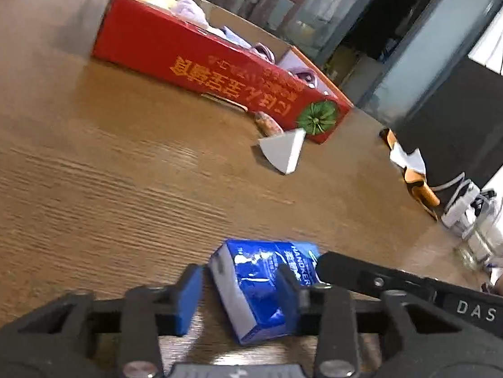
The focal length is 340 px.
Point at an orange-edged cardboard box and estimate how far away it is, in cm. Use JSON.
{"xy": [139, 37], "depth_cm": 29.9}
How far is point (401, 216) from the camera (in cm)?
44.8
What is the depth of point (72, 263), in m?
0.147
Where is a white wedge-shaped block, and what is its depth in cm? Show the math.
Location: (282, 149)
Endpoints: (280, 133), (290, 172)
Span in pixels = √((290 − 280)² + (172 − 133)²) = 40 px
True span ≈ 4.0 cm
Depth = focal length × true span / span in pixels = 340 × 4.0 / 40 = 34.0 cm
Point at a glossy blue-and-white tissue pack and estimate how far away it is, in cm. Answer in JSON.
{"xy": [242, 267], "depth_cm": 15.9}
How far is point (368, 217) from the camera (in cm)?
37.5
